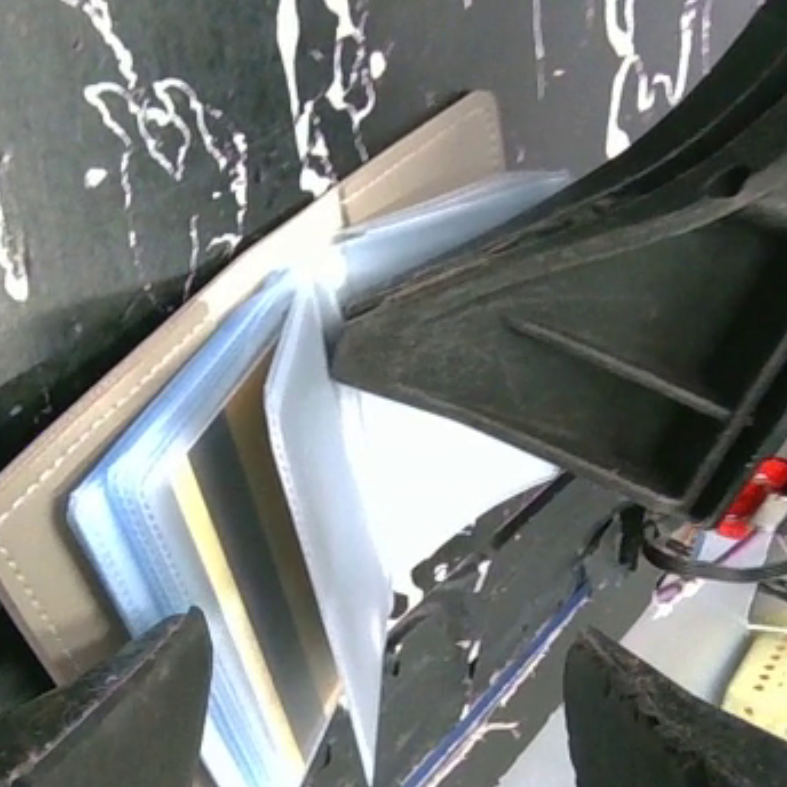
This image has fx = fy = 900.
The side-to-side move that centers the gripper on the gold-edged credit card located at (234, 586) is 3 cm to the left.
